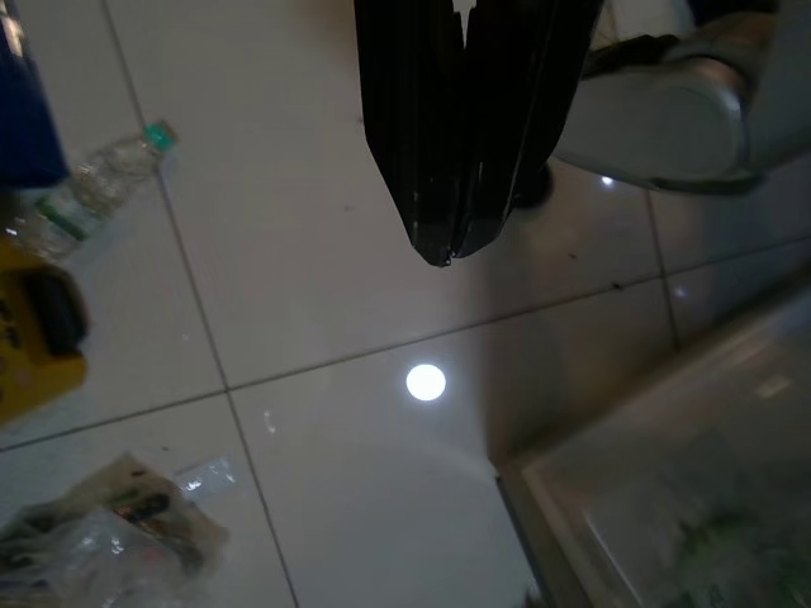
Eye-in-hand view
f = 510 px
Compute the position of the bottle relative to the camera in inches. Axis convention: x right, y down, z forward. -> (-15.0, -3.5, 20.9)
